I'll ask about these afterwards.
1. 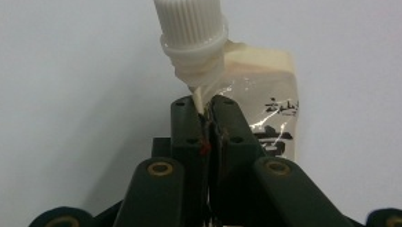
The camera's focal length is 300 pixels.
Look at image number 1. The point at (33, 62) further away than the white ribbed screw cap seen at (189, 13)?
Yep
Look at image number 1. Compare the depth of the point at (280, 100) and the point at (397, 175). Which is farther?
The point at (397, 175)
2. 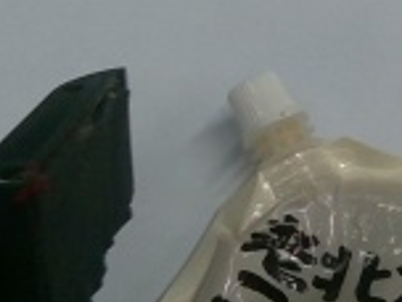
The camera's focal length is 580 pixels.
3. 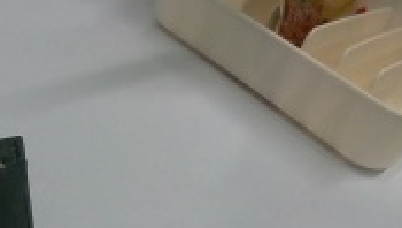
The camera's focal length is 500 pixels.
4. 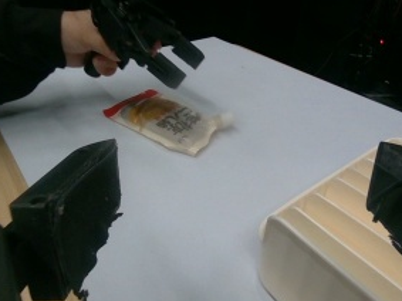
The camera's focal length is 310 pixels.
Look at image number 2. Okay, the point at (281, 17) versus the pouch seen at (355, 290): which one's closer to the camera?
The pouch seen at (355, 290)
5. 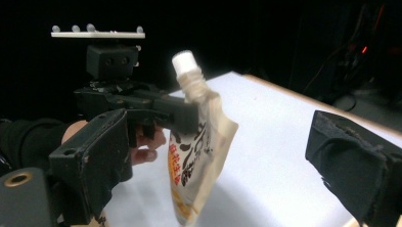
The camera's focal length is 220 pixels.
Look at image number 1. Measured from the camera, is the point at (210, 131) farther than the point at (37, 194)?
Nope
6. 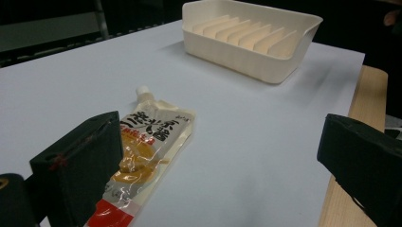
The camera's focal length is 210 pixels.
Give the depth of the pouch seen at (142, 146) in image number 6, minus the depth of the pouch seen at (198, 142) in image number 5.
4.7 cm
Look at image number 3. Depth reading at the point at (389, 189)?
30.3 cm
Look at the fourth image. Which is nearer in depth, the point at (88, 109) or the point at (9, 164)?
The point at (9, 164)
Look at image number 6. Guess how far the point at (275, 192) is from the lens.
19.1 cm
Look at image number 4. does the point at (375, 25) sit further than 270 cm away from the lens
Nope
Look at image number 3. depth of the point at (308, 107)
31.3 cm
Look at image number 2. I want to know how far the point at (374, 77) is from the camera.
20.0 cm
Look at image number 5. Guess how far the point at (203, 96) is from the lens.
15.7 cm
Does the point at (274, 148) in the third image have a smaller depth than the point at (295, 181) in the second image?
Nope
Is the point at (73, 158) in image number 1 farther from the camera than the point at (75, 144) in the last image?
Yep
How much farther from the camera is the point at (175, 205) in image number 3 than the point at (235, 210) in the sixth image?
6.8 cm
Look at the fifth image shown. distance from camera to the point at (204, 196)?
15.1 cm
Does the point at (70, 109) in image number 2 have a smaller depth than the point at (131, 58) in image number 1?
Yep
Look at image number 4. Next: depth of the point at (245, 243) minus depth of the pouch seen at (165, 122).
-12.3 cm
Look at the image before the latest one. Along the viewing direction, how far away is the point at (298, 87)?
154.5 cm
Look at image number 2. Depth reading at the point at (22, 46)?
21.7 cm
